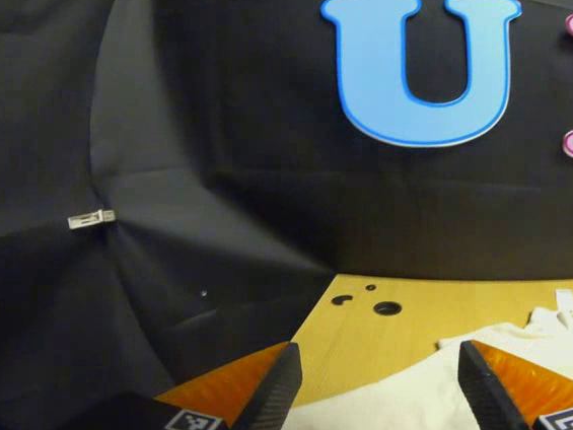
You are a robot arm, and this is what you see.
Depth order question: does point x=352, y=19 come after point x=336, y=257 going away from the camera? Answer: no
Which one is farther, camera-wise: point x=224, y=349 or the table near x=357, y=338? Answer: point x=224, y=349
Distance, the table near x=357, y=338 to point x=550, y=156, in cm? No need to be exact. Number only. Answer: 48
